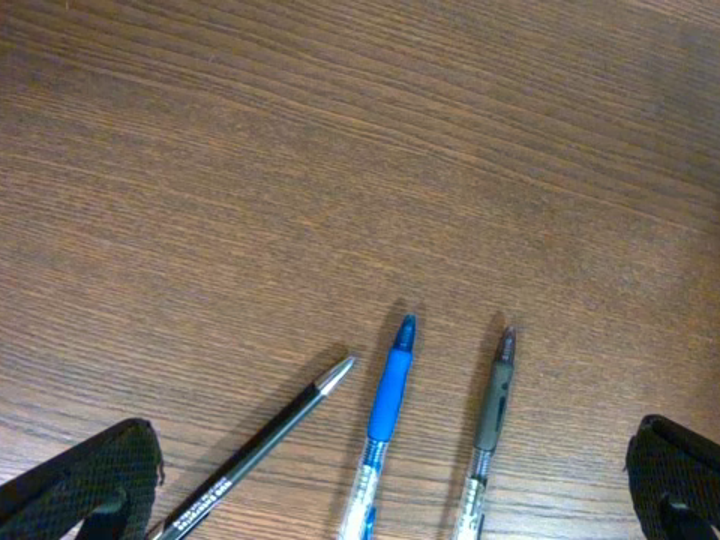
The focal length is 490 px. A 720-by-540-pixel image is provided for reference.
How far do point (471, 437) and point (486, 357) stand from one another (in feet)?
0.125

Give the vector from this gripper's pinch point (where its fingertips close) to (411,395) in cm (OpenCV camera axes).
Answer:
(1.7, 2.4, 13.0)

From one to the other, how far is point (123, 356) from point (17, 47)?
14.1 cm

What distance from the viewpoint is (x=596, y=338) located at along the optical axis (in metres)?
0.230

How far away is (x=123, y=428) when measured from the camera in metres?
0.089

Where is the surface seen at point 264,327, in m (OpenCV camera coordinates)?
(-0.042, 0.026, 0.223)

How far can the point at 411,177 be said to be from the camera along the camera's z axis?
22.8 cm

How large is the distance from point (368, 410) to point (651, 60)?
224 mm

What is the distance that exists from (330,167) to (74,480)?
17.3 centimetres

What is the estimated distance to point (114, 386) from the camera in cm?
21.9

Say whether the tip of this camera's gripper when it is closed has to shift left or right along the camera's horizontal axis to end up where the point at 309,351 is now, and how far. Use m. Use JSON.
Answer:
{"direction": "left", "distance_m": 0.030}

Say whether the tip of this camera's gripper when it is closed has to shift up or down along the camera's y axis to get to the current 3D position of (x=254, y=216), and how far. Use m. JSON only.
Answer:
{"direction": "up", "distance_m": 0.058}

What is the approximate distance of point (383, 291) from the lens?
0.226 metres

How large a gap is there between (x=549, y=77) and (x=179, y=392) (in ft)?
0.748

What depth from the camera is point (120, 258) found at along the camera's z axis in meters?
0.221

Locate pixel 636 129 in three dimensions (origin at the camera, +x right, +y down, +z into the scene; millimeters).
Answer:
(139, -71, 233)

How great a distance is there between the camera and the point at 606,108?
9.17 inches

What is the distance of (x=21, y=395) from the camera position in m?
0.217

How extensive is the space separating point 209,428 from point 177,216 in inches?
3.72

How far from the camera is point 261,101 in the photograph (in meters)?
0.226

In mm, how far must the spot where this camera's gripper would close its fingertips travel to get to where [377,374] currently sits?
130

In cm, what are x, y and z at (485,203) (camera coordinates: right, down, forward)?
(6.0, -3.2, 22.9)
